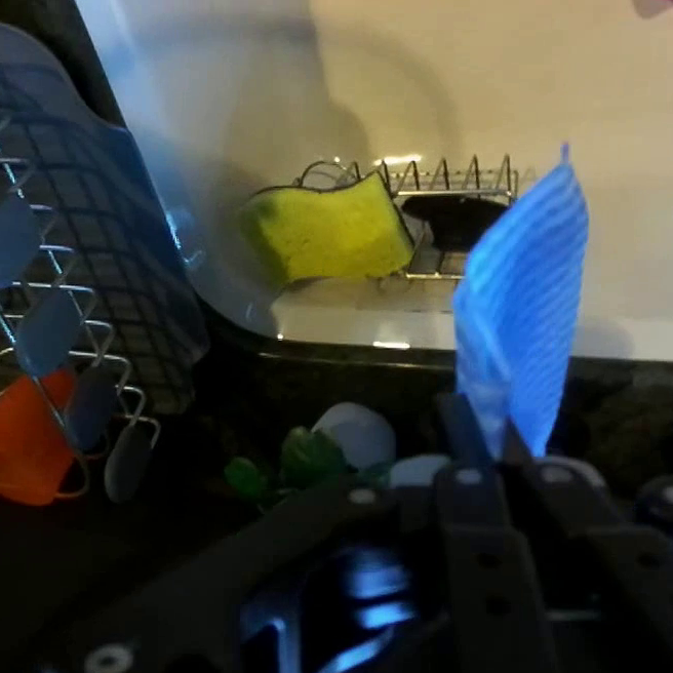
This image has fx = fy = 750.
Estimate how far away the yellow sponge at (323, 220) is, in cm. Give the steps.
True size: about 6.5 cm
Edge pixels: (319, 190), (331, 276)
Apparent size = sqrt((331 - 319)^2 + (276 - 190)^2) = 87 px
Depth = focal length * true size / apparent size = 750 * 6.5 / 87 = 56.0 cm
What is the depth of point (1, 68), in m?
0.410
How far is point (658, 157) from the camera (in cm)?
56.7
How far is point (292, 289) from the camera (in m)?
0.584
